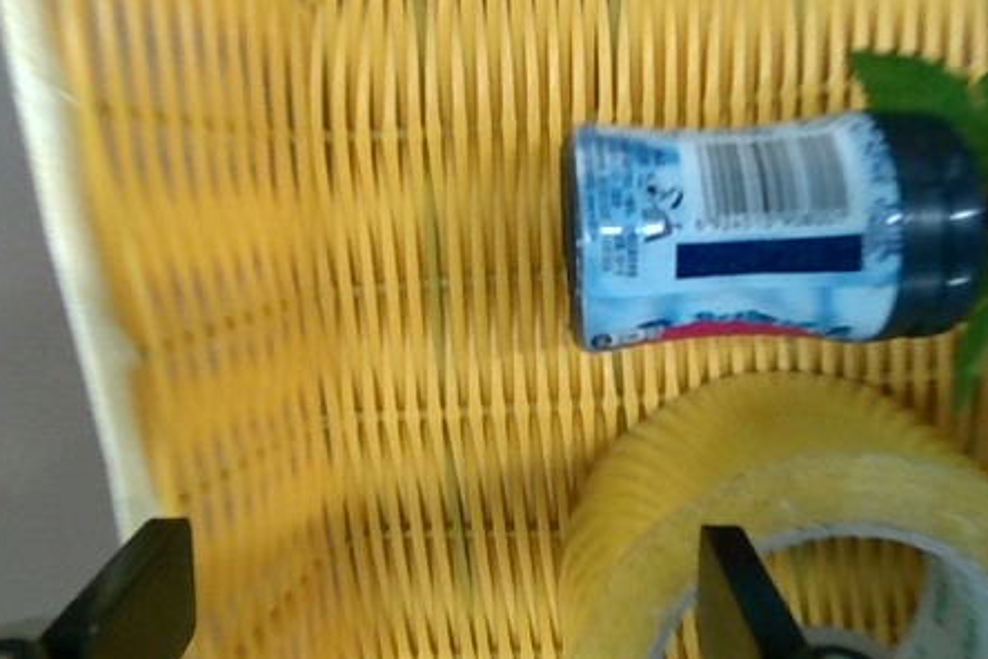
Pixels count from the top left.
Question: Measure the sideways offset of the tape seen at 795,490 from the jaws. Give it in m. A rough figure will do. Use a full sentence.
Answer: The side offset from the fingertips to the tape seen at 795,490 works out to 0.07 meters right.

